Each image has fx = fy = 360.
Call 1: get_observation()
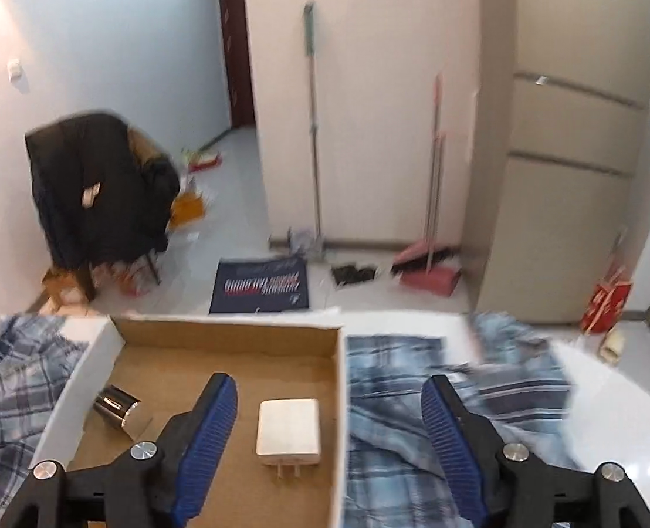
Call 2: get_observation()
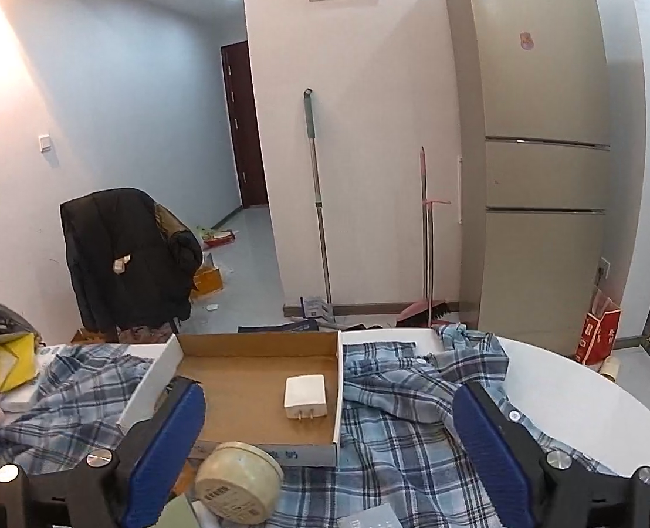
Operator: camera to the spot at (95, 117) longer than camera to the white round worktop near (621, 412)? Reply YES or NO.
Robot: YES
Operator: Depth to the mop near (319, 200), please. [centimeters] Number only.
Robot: 169
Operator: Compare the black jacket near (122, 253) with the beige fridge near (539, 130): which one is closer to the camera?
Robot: beige fridge
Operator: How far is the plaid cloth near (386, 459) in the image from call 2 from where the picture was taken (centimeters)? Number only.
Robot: 31
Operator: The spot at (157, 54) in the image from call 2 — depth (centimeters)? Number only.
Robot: 259
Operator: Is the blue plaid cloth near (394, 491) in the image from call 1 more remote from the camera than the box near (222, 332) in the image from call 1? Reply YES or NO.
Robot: NO
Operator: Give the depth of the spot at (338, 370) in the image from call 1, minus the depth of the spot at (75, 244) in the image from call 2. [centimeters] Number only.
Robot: -103
